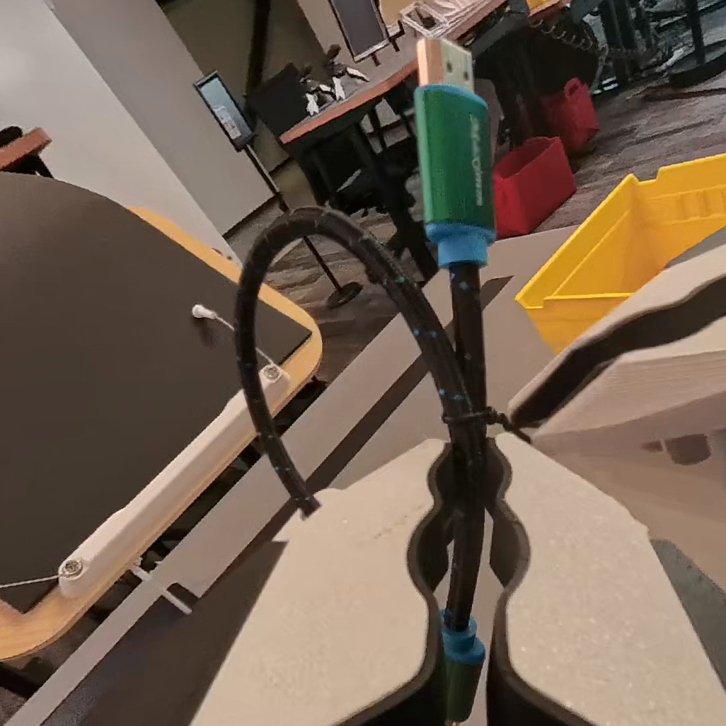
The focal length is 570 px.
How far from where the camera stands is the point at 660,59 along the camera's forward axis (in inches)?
148.13

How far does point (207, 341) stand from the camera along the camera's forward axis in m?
0.501

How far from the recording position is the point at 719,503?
338mm

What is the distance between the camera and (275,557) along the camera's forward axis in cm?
9.0

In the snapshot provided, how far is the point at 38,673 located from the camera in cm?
205.9

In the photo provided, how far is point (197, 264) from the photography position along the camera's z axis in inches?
21.63

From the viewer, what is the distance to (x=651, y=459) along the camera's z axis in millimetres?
404

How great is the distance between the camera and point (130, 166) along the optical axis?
4.866 metres
